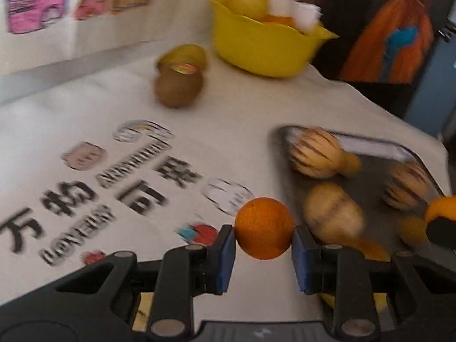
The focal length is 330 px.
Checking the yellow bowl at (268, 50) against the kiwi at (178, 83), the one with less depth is the kiwi.
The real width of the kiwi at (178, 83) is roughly 5.4 cm.
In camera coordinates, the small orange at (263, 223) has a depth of 14.5 cm.
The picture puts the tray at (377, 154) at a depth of 39.9 cm.
